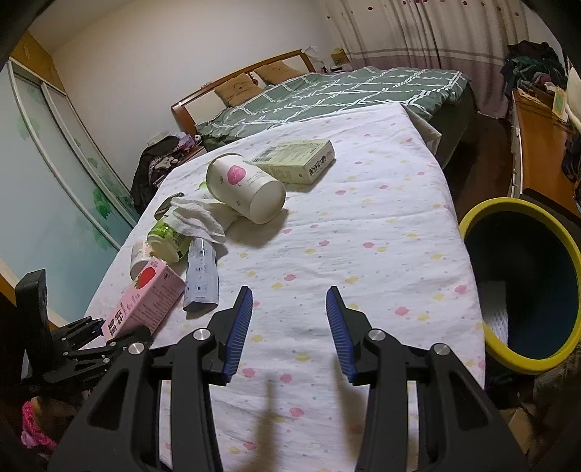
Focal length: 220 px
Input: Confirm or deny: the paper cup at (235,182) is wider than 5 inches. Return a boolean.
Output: false
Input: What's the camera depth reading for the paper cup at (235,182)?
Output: 9.3 inches
